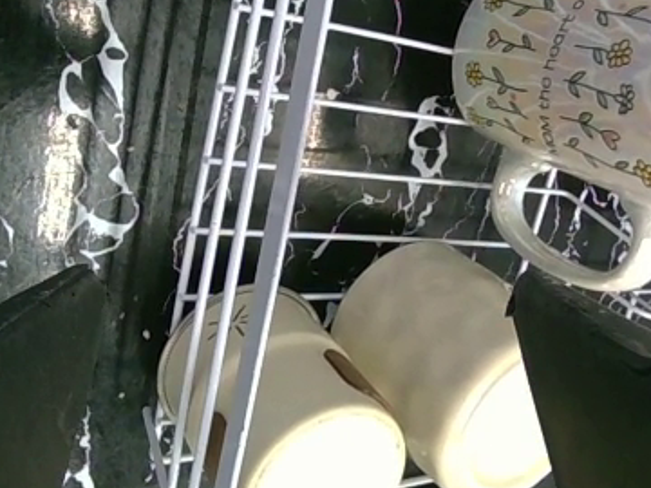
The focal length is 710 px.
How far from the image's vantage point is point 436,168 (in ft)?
1.175

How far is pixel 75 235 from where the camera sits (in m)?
0.277

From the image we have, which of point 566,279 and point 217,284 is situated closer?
point 566,279

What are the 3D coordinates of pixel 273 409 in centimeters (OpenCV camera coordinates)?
(-1.7, 5.5, 24.1)

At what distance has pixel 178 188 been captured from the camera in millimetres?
291

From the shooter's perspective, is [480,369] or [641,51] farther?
[480,369]

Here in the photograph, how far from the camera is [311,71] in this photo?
0.175 m

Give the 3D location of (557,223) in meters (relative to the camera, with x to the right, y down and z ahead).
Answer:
(0.138, -0.013, 0.421)

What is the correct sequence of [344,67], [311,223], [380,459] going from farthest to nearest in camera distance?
[311,223], [344,67], [380,459]

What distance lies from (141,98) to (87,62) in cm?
2.5

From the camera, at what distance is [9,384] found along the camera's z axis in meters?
0.101

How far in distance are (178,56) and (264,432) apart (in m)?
0.144

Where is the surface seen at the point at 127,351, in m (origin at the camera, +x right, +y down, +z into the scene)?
(-0.085, 0.046, 0.307)

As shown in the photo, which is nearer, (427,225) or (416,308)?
(416,308)

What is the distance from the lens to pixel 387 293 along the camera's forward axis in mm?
312

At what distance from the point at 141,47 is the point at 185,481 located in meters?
0.206

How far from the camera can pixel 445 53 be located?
0.334 meters

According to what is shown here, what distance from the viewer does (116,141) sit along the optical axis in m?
0.271

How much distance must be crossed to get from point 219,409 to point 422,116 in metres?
0.159

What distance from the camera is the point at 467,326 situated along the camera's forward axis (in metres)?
0.281

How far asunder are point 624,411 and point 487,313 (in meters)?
0.186

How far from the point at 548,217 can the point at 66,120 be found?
0.277m

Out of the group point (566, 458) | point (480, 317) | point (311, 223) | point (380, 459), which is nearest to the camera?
point (566, 458)
